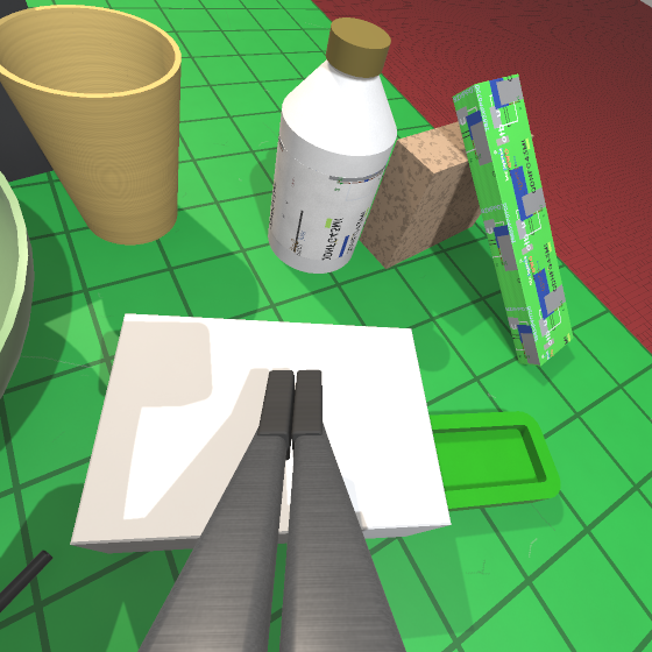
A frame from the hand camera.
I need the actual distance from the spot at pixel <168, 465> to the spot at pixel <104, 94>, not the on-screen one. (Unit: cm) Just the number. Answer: 16.6
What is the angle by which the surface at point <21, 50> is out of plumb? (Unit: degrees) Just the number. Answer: 7
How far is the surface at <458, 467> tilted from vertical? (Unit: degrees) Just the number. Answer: 90
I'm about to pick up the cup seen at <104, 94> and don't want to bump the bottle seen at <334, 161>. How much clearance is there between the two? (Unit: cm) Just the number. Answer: 5.5
